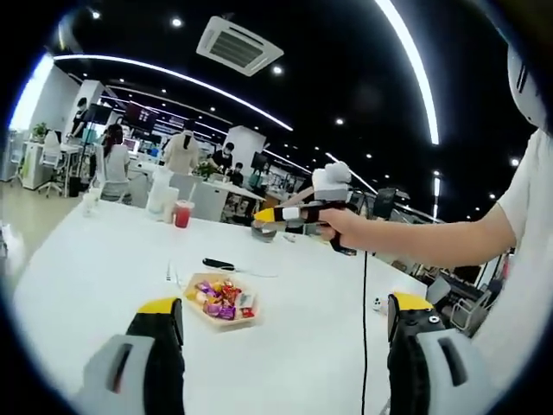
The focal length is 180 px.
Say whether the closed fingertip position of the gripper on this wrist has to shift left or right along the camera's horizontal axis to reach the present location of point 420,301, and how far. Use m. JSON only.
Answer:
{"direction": "right", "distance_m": 0.091}

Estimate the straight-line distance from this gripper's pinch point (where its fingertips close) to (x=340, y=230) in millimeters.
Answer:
221

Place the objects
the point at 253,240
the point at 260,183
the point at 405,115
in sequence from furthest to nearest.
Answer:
the point at 260,183 > the point at 405,115 > the point at 253,240

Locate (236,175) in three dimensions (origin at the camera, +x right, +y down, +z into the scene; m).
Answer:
(-1.142, -0.945, 4.363)

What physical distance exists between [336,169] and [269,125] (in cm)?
576.4

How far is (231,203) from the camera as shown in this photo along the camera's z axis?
4.42 m

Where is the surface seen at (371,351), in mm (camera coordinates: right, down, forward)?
(266, 414, 382)

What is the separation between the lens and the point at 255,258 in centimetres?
81.4

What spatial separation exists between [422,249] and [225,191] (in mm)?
2910

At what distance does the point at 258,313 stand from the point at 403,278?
1385 mm

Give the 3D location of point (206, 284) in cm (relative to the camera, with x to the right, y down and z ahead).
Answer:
(-21.4, 20.0, 46.0)

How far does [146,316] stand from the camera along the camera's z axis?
0.06m

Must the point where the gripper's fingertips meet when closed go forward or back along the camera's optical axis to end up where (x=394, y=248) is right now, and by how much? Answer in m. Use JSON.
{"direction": "forward", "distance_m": 0.145}

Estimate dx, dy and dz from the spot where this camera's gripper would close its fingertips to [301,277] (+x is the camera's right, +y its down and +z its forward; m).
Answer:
(0.087, 0.237, 0.663)

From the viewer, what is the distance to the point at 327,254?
127.0 centimetres

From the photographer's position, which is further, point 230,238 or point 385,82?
point 385,82

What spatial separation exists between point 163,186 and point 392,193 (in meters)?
2.09

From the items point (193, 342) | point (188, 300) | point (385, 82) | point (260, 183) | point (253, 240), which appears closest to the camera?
point (193, 342)

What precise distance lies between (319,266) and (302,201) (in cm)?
71.9

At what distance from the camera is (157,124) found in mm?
4928

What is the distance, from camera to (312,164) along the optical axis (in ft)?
18.25

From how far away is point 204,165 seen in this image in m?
2.93

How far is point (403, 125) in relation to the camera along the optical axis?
97.77 inches

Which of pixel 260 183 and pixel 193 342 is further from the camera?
pixel 260 183

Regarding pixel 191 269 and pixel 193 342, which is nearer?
pixel 193 342

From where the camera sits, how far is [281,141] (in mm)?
5692

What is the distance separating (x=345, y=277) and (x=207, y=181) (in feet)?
8.94
